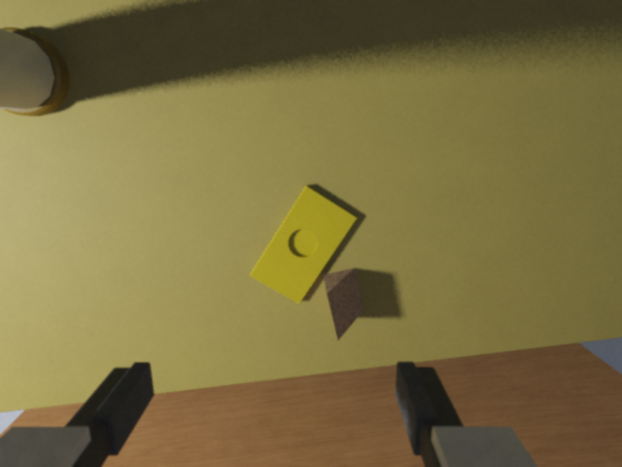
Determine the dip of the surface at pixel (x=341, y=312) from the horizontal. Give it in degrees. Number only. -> 56
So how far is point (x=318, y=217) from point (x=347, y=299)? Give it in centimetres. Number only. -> 11
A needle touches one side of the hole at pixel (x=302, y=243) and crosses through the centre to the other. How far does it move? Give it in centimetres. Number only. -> 4
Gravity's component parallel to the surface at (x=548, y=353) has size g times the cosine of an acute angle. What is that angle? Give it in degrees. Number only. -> 0
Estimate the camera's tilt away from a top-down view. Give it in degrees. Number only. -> 14
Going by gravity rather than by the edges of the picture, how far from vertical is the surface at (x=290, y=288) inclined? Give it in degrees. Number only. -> 90
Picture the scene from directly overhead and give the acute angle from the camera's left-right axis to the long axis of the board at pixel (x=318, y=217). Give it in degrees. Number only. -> 57
